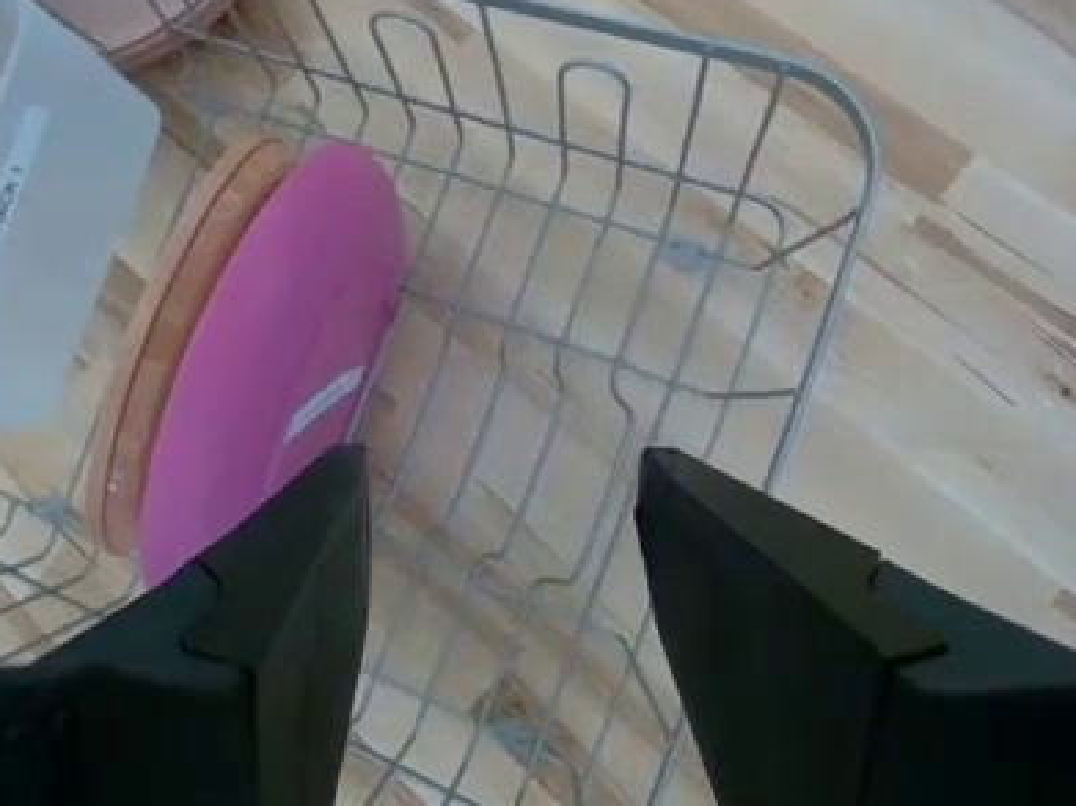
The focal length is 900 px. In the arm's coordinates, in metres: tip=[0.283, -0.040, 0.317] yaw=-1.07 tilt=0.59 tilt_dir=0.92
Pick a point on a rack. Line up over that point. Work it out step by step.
Rack: at (637, 196)
Where the gripper would land: (629, 494)
Offset right in the picture ≈ 0.009 m
Offset up in the picture ≈ 0.145 m
Picture right, in the arm's axes = (cos(yaw), sin(yaw)) = (cos(-1.07), sin(-1.07)) = (0.480, -0.877)
Picture up, in the arm's axes = (-sin(yaw), cos(yaw)) = (0.877, 0.480)
Move = offset right × picture right + offset up × picture up = 0.009 × (0.480, -0.877) + 0.145 × (0.877, 0.480) = (0.131, 0.062) m
Target = tip + move = (0.283, -0.040) + (0.131, 0.062) = (0.414, 0.022) m
Distance to move = √(0.131² + 0.062²) = 0.145 m
Lined up before the move (within 0.02 m)? 0.145 ≥ 0.02, so no
